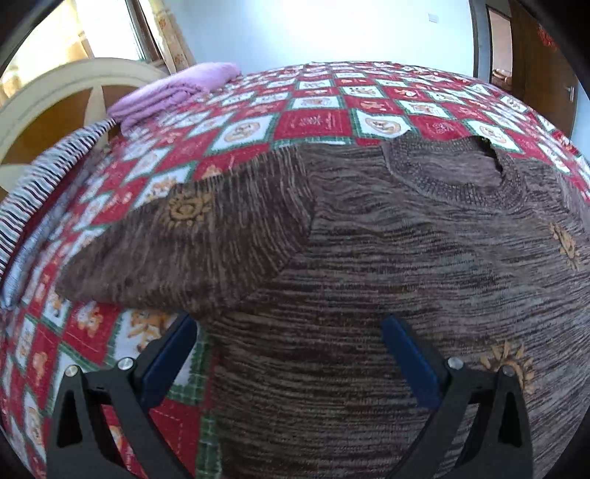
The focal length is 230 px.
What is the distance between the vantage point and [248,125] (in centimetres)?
29.2

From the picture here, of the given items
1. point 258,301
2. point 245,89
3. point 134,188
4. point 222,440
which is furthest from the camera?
point 245,89

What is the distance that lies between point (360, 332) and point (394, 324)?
0.018m

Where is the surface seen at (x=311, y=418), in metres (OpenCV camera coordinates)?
(0.011, 0.075, 0.081)

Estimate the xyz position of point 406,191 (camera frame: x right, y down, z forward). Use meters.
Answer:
(0.094, -0.047, 0.157)

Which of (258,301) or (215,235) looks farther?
(215,235)

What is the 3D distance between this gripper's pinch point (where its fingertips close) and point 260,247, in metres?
0.044

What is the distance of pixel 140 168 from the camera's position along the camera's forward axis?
318 millimetres

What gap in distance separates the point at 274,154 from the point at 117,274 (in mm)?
193

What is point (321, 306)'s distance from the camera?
0.113m

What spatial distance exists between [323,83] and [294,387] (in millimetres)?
577

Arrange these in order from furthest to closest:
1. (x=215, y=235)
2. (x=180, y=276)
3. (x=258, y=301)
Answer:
(x=215, y=235) > (x=180, y=276) > (x=258, y=301)

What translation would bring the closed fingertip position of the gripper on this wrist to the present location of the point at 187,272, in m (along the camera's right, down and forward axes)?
(-0.070, -0.020, 0.016)

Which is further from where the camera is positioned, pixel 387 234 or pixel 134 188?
pixel 134 188

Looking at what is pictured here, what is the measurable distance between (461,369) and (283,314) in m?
0.088

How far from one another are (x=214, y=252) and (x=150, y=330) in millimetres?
74

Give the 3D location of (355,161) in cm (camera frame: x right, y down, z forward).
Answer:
(6.2, -8.3, 18.9)

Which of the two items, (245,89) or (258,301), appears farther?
(245,89)

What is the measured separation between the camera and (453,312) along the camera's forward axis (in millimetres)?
96

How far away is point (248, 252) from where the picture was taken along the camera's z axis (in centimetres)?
14.5

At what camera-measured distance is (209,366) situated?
0.351 feet

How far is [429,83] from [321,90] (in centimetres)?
35.0

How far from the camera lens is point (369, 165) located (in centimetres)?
18.4

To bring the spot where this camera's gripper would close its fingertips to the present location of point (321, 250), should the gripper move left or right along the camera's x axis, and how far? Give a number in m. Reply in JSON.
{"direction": "right", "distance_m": 0.020}

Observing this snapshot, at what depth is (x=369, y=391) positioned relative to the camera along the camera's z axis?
8.4cm

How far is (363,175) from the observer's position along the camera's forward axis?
173mm

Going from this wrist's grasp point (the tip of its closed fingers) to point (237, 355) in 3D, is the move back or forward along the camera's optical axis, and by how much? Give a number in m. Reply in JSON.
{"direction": "back", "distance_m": 0.026}
